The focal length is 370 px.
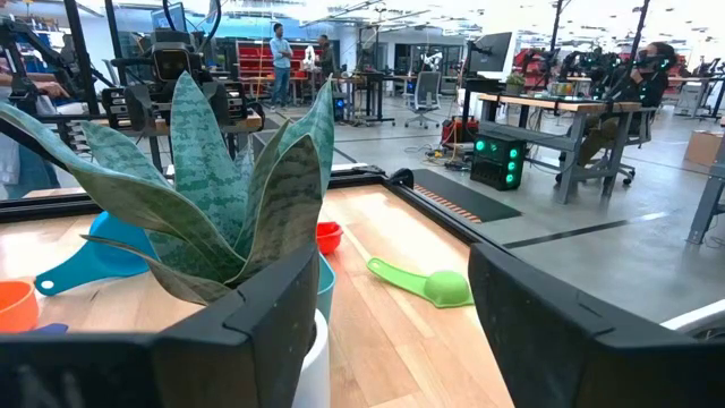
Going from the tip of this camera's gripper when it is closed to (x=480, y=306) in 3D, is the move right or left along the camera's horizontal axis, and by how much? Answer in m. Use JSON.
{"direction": "right", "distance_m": 0.021}

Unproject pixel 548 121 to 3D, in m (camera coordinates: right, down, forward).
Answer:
(1.825, -0.786, 3.562)

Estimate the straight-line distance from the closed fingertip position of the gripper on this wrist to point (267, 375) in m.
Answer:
0.055

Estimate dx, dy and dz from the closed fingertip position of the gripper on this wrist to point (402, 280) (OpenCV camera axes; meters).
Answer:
(0.038, 0.078, 0.338)

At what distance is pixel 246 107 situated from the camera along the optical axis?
1.923ft

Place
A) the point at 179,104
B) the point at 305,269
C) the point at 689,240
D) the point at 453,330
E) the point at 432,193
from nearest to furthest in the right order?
the point at 305,269 → the point at 179,104 → the point at 453,330 → the point at 689,240 → the point at 432,193

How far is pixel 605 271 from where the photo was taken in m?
2.061

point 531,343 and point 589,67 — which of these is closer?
point 531,343

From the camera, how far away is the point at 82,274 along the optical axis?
0.417m

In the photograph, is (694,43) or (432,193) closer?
(432,193)

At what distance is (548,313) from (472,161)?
12.618ft

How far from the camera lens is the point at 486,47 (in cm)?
353.7

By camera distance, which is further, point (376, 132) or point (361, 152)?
point (376, 132)

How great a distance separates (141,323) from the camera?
1.167ft

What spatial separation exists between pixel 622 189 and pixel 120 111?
4.054 meters

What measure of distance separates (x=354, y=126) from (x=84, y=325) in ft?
17.574

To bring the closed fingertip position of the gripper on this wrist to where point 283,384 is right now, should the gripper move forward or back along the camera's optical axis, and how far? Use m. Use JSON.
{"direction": "back", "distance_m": 0.036}

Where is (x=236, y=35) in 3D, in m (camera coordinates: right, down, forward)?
(-1.590, -2.075, 4.524)

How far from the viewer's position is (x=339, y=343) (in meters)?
0.349

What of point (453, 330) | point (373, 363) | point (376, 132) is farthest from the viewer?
point (376, 132)

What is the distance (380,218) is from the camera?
63.2cm

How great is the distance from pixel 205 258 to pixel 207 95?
1.352 feet

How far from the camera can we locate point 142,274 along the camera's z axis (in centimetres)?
44.4

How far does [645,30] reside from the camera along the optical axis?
3.038m

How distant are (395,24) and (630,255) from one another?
3.980 m

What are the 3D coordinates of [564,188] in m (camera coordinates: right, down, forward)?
(1.722, -0.111, 3.096)

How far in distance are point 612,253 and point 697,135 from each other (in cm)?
329.0
